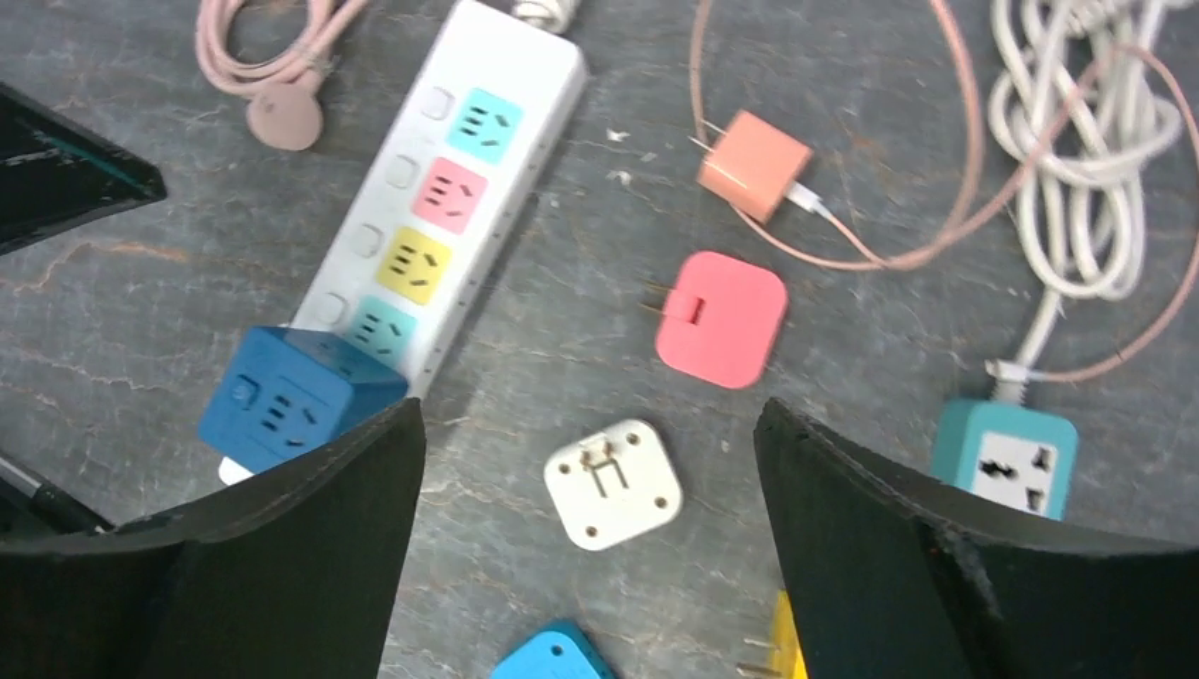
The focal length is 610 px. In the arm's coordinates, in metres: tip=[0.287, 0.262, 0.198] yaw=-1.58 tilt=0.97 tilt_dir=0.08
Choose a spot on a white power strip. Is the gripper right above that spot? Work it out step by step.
White power strip: pixel (496, 88)
Spot straight below the gripper: (636, 397)
Error right in the picture ≈ -0.072 m
Error up in the picture ≈ 0.164 m
Picture right, in the arm's axes = (cos(yaw), sin(yaw)) = (cos(-1.58), sin(-1.58)) = (-0.009, -1.000)
Picture up, in the arm's axes = (-sin(yaw), cos(yaw)) = (1.000, -0.009)
Move = error right × picture right + error up × picture up = -0.072 × (-0.009, -1.000) + 0.164 × (1.000, -0.009) = (0.165, 0.071) m
New position = tip + move = (0.287, 0.262) + (0.165, 0.071) = (0.452, 0.333) m
Distance to move = √(0.165² + 0.071²) = 0.180 m
Lined up (within 0.02 m)? 0.180 ≥ 0.02, so no
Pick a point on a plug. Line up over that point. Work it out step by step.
Plug: pixel (1006, 446)
Spot straight below the gripper: (636, 397)
Error right in the picture ≈ 0.176 m
Error up in the picture ≈ -0.022 m
Picture right, in the arm's axes = (cos(yaw), sin(yaw)) = (cos(-1.58), sin(-1.58)) = (-0.009, -1.000)
Picture up, in the arm's axes = (-sin(yaw), cos(yaw)) = (1.000, -0.009)
Move = error right × picture right + error up × picture up = 0.176 × (-0.009, -1.000) + (-0.022) × (1.000, -0.009) = (-0.024, -0.176) m
New position = tip + move = (0.287, 0.262) + (-0.024, -0.176) = (0.263, 0.086) m
Distance to move = √((-0.024)² + (-0.176)²) = 0.178 m
Lined up to begin with (within 0.02 m)? 0.178 ≥ 0.02, so no
